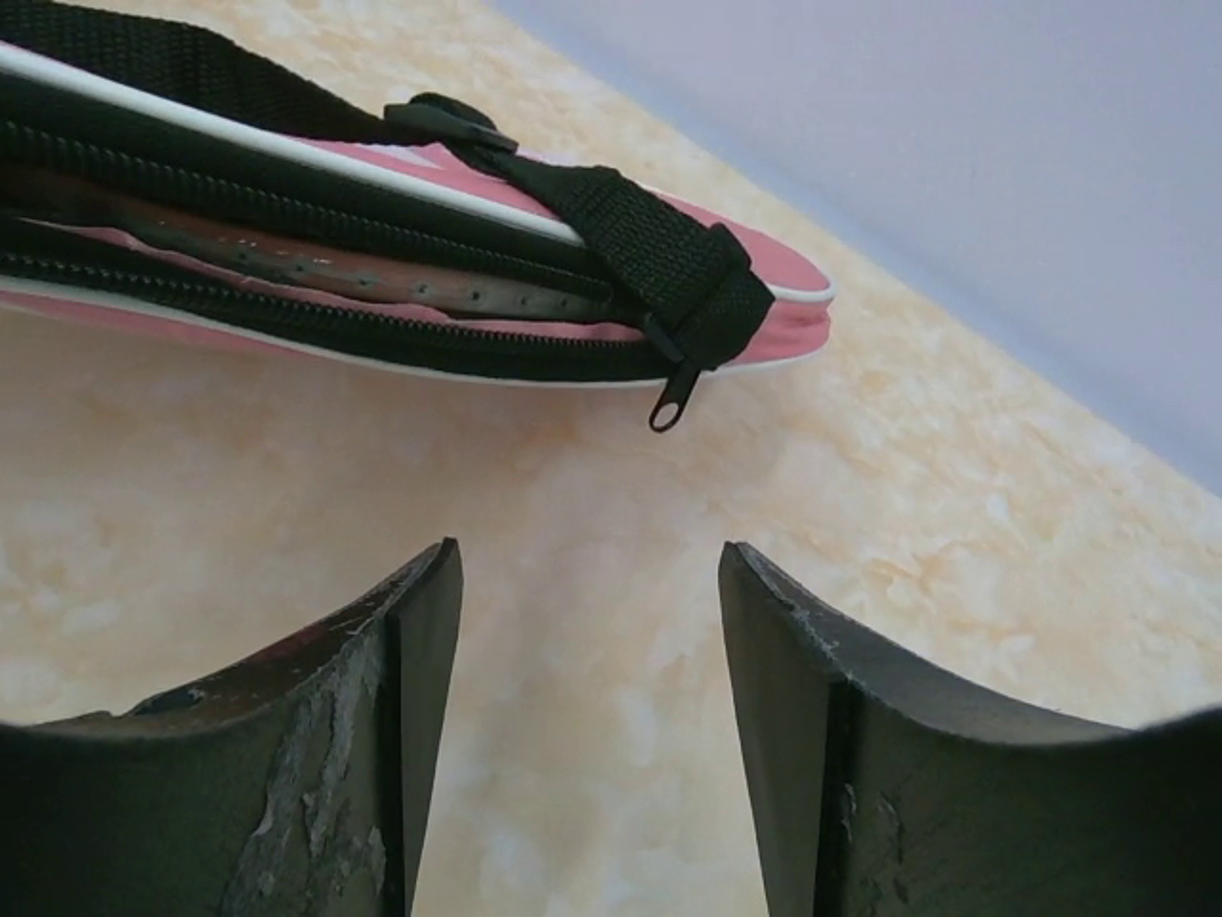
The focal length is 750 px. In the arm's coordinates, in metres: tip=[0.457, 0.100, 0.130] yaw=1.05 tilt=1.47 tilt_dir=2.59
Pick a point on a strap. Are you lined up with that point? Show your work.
Strap: at (684, 268)
Spot straight below the gripper: (494, 714)
Error right in the picture ≈ 0.015 m
Error up in the picture ≈ 0.067 m
Picture right, in the arm's axes = (cos(yaw), sin(yaw)) = (cos(1.05), sin(1.05)) = (0.498, 0.867)
Picture up, in the arm's axes = (-sin(yaw), cos(yaw)) = (-0.867, 0.498)
Move = error right × picture right + error up × picture up = 0.015 × (0.498, 0.867) + 0.067 × (-0.867, 0.498) = (-0.051, 0.046) m
Target = tip + move = (0.457, 0.100) + (-0.051, 0.046) = (0.406, 0.146) m
Distance to move = √((-0.051)² + 0.046²) = 0.069 m
Lined up (within 0.02 m)? 0.069 ≥ 0.02, so no
